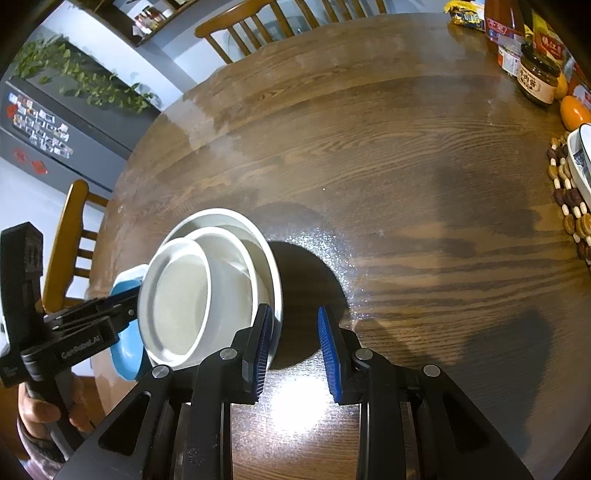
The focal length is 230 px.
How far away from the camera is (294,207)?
0.649ft

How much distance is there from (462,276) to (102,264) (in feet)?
1.994

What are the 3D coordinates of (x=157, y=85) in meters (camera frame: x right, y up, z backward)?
(-0.807, 0.996, -0.901)

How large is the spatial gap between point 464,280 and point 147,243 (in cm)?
38.3

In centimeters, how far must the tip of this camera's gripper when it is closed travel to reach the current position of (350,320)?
4.6

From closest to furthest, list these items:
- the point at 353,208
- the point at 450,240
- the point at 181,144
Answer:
1. the point at 450,240
2. the point at 353,208
3. the point at 181,144

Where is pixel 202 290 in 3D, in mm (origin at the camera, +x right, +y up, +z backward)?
(-67, -27, -157)

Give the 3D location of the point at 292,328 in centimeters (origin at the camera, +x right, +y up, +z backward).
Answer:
(-0.1, -5.8, -16.7)

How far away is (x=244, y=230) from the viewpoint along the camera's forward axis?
14.3cm

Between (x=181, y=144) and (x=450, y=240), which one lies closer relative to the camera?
(x=450, y=240)

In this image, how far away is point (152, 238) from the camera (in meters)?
0.292

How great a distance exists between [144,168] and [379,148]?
0.481 metres

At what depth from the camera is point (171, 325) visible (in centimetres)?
14.6

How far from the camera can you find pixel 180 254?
14.8 centimetres

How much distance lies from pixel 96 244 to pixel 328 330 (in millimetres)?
656

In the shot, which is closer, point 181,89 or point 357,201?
point 357,201

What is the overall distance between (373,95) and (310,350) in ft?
0.866

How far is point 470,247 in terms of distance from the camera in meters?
0.126

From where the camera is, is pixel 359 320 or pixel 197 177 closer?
pixel 359 320

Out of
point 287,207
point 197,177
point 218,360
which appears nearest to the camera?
point 218,360

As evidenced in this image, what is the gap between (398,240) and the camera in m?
0.152

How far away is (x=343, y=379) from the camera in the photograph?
67mm

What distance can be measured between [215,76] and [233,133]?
1.093 ft

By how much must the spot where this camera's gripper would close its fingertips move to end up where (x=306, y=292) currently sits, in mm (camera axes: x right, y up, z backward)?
(8, 6, -42)

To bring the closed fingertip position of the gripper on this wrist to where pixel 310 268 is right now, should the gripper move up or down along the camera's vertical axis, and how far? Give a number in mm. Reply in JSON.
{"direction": "up", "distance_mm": 25}

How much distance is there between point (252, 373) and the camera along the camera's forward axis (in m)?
0.070

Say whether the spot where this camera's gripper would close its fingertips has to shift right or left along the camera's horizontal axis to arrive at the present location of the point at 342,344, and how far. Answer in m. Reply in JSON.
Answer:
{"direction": "right", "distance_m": 0.018}
